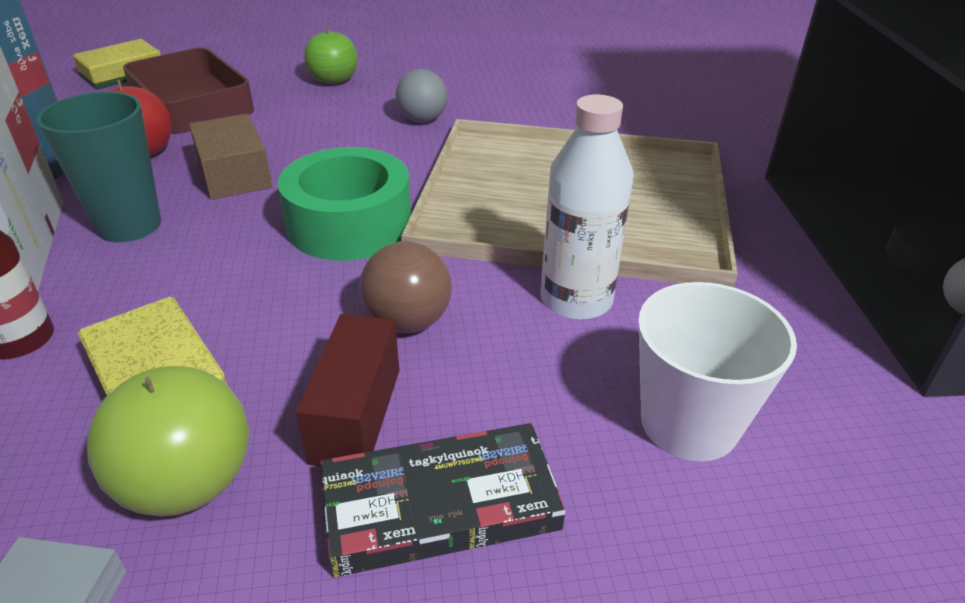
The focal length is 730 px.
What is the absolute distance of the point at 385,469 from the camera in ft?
1.377

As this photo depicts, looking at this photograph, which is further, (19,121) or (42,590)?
(19,121)

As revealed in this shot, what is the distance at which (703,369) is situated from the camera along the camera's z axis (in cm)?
48.6

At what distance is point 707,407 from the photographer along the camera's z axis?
410 millimetres

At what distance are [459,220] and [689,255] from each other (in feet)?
0.664

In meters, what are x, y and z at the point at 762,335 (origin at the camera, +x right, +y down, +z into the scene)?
(0.172, 0.021, 0.448)

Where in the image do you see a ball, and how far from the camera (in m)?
[421,96], 0.776 m

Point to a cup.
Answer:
(712, 348)

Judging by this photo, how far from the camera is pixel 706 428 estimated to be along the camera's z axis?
425 millimetres

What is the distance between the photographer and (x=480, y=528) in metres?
0.393

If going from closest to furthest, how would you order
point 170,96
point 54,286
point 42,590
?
1. point 42,590
2. point 54,286
3. point 170,96

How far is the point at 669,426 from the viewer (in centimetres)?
43.9

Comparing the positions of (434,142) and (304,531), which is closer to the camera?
(304,531)

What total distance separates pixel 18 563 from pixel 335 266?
307 mm

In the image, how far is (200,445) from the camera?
38.2cm

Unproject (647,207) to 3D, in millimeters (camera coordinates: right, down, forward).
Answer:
(154, -87, 677)

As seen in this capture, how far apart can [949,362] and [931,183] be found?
1.028 feet

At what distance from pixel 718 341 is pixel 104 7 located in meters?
1.074

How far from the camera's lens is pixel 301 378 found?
504mm
